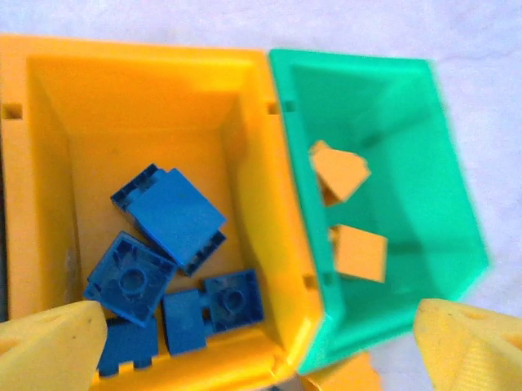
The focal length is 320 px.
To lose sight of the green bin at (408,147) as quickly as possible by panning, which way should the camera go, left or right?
left
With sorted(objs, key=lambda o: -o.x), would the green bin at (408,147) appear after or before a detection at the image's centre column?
before
